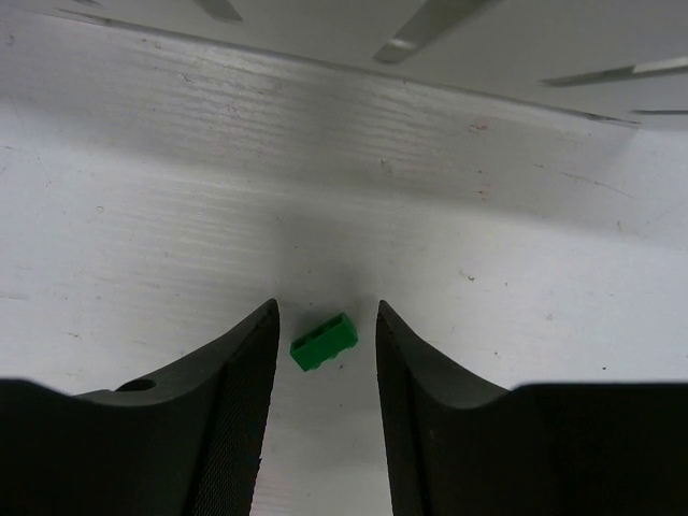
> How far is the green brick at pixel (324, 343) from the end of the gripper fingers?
1.2cm
